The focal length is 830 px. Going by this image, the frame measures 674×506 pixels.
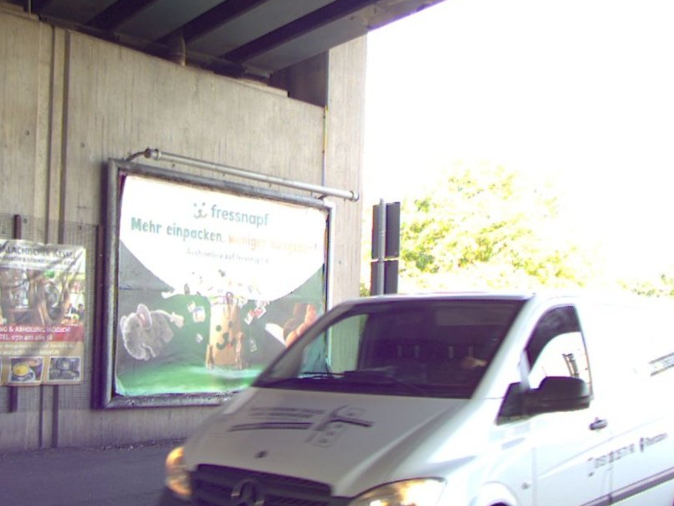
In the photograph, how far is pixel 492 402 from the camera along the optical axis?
4413mm

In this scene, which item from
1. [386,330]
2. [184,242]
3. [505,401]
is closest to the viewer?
[505,401]

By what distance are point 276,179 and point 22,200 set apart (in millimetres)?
3355

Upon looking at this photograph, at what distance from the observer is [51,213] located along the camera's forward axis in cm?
876

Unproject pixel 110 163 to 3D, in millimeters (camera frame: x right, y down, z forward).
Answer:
(-2554, -994, 9239)

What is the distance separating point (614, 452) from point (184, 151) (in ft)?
21.2

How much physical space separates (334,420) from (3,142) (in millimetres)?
5572

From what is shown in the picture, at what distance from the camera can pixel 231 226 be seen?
1062cm

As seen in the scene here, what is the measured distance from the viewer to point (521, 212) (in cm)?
6000

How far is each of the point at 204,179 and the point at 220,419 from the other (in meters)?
5.69

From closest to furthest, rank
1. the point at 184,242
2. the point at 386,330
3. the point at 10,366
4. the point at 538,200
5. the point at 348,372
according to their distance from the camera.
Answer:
the point at 348,372
the point at 386,330
the point at 10,366
the point at 184,242
the point at 538,200

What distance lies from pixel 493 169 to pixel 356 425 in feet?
200

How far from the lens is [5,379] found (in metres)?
8.16

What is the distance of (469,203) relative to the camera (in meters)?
63.2

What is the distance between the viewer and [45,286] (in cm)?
857

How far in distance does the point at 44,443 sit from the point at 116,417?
0.95m

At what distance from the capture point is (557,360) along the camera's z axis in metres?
5.64

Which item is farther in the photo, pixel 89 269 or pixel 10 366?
pixel 89 269

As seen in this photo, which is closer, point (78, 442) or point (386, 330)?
point (386, 330)

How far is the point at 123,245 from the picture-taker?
9279 millimetres

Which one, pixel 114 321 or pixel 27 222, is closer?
pixel 27 222

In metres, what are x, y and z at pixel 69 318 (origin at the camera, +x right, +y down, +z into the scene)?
(-2.94, 0.68, 8.84)

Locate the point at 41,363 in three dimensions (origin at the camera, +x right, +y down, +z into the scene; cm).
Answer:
(-309, 111, 835)
